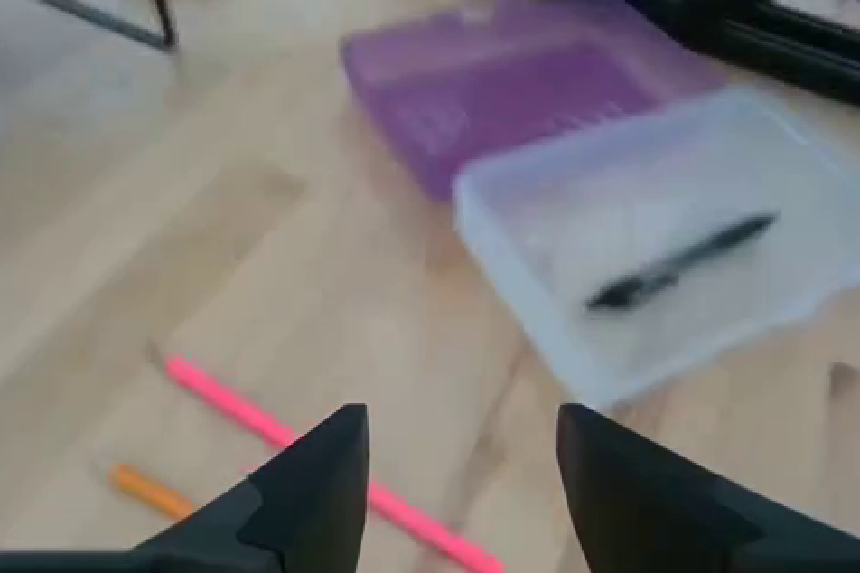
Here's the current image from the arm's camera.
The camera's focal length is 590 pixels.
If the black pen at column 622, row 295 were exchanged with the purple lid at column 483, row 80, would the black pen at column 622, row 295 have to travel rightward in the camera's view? No
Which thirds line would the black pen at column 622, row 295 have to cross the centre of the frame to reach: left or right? Left
